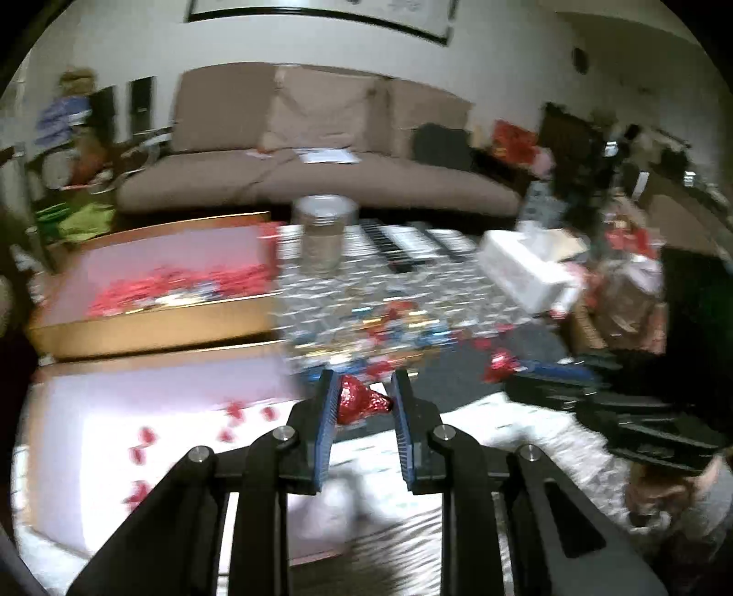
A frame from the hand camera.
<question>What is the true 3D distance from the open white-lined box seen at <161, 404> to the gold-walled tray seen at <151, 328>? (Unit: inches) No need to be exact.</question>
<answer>4 inches</answer>
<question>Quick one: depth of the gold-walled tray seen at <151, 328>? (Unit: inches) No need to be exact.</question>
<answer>6 inches</answer>
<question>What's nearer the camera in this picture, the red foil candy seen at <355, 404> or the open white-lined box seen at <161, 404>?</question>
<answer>The red foil candy</answer>
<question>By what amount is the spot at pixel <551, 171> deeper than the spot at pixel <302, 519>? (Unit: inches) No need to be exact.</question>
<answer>62 inches</answer>
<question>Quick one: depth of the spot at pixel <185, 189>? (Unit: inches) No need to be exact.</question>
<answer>31 inches</answer>
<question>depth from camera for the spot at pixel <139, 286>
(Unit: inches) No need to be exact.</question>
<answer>10 inches</answer>
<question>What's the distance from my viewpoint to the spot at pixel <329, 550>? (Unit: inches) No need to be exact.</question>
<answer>6 inches</answer>
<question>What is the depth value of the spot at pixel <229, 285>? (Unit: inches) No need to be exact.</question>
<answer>12 inches</answer>
